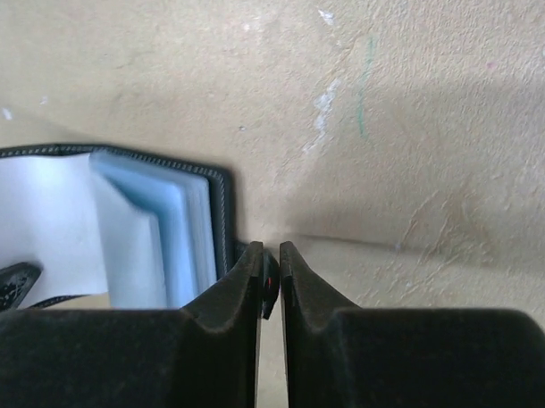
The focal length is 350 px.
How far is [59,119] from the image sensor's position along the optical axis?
0.611 ft

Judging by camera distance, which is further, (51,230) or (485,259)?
(51,230)

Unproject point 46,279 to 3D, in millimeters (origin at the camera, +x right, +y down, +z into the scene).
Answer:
(-138, 46, 212)

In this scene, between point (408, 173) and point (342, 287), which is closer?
point (408, 173)

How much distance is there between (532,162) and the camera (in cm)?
11.0

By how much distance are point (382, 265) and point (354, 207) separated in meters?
0.030

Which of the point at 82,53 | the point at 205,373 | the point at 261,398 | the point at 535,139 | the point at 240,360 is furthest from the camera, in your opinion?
the point at 261,398

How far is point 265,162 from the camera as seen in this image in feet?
0.489

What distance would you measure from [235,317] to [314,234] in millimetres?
90

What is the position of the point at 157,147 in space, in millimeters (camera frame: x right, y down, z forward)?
(-55, -27, 169)

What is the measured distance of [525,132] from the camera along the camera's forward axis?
0.107 m

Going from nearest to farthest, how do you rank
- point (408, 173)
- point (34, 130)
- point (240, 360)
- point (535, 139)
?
point (240, 360) < point (535, 139) < point (408, 173) < point (34, 130)

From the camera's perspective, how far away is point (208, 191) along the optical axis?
15.6 cm

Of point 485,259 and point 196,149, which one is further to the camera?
point 196,149

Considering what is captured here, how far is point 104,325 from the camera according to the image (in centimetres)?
3.3

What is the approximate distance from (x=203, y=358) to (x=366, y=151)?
10.2 centimetres

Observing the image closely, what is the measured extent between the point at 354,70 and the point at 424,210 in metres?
0.058

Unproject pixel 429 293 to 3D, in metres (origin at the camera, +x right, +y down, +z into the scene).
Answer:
(0.067, 0.038, 0.148)

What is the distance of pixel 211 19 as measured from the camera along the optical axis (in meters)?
0.129

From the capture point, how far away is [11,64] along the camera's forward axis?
0.181m

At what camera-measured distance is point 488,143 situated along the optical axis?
0.113 meters

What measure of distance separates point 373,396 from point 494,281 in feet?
0.419

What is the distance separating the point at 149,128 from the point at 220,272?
0.078 m
